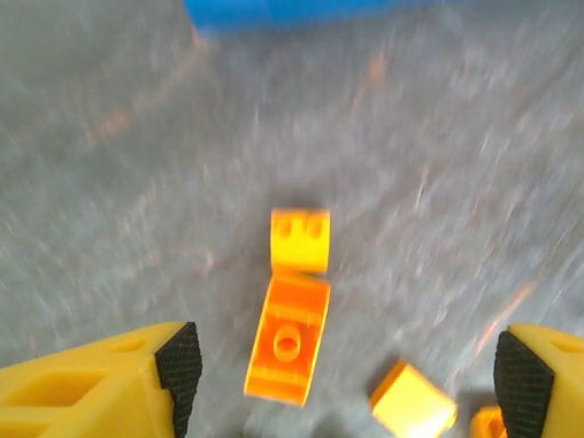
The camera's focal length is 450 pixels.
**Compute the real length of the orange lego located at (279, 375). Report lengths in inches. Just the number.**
2.5

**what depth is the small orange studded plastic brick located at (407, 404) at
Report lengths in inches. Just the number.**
9.9

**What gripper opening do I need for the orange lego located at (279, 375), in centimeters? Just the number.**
3.2

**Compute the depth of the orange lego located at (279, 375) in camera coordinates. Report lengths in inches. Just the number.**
8.8

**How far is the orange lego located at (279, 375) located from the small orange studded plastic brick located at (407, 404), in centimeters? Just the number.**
7.8

